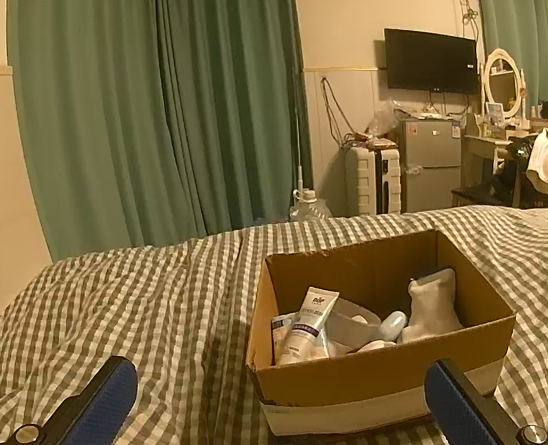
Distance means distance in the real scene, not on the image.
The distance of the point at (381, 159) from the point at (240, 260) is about 1.59 metres.
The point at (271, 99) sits 2.31 metres from the camera.
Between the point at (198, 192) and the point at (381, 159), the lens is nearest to the point at (381, 159).
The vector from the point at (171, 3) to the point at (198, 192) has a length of 1.41 metres.
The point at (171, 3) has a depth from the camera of 2.04 metres.
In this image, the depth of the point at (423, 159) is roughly 1.99 metres.
